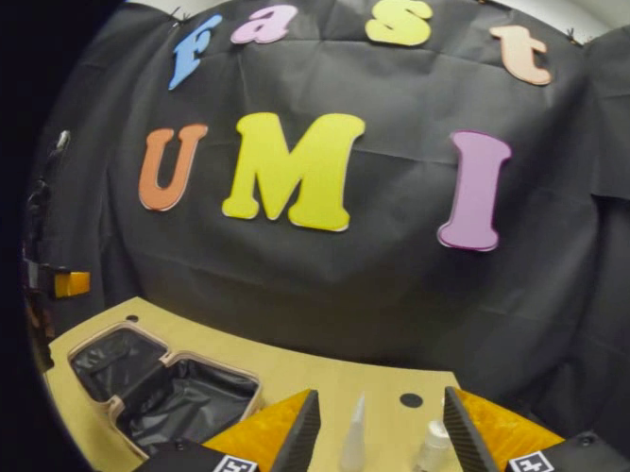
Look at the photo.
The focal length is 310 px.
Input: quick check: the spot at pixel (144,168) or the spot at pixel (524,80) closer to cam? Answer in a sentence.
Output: Between the spot at pixel (524,80) and the spot at pixel (144,168), the nearer to the camera turns out to be the spot at pixel (524,80).
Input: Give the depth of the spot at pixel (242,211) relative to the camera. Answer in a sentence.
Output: The camera is separated from the spot at pixel (242,211) by 85.0 cm.
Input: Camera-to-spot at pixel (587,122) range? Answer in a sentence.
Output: In this image, the depth of the spot at pixel (587,122) is roughly 61.1 cm.
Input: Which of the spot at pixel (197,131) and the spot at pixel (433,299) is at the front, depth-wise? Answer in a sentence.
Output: Between the spot at pixel (197,131) and the spot at pixel (433,299), the one closer to the camera is the spot at pixel (433,299).
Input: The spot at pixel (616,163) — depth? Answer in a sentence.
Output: The scene depth at the spot at pixel (616,163) is 57.2 cm.
